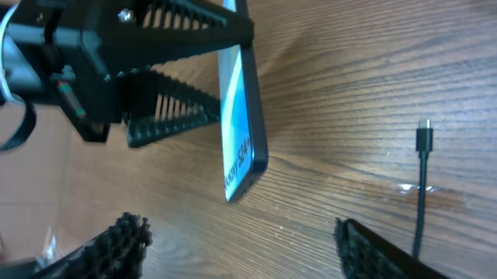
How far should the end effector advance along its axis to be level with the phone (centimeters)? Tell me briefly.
5.4 cm ahead.
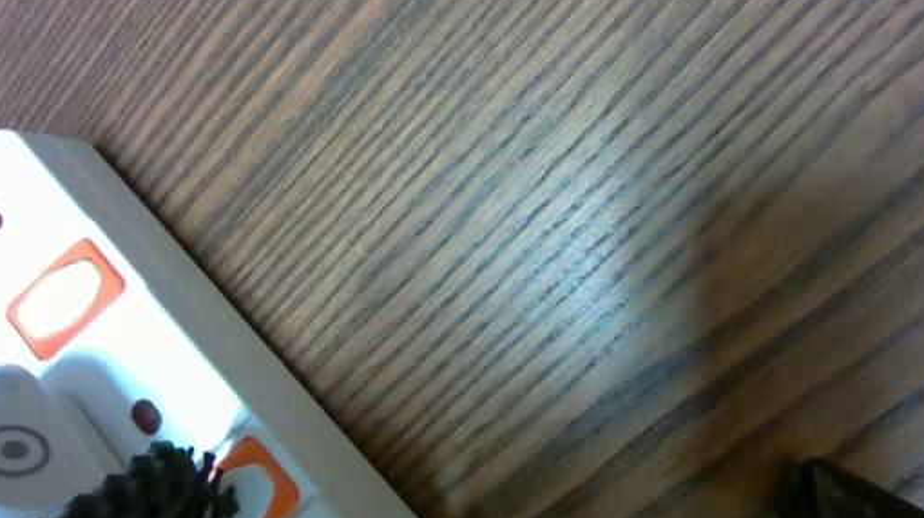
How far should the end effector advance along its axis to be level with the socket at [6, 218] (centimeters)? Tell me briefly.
4.2 cm ahead.
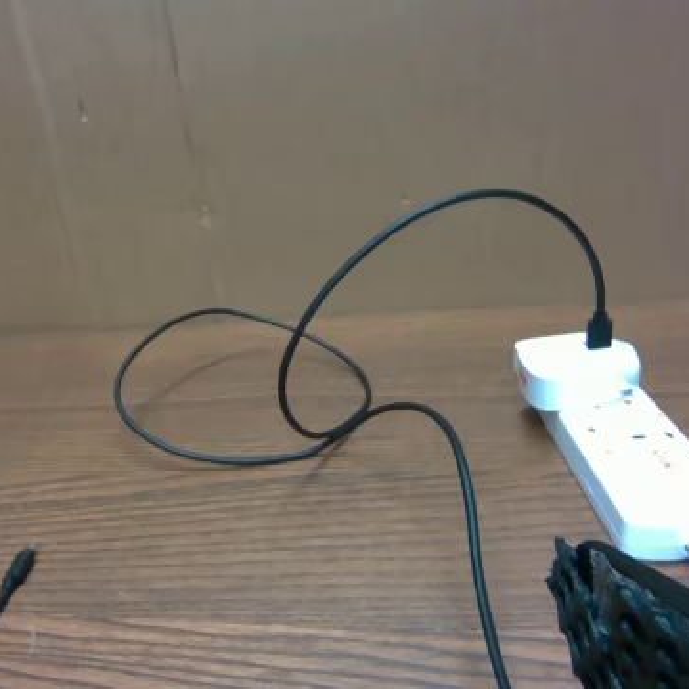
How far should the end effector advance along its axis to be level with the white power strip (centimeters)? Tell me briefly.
21.4 cm ahead.
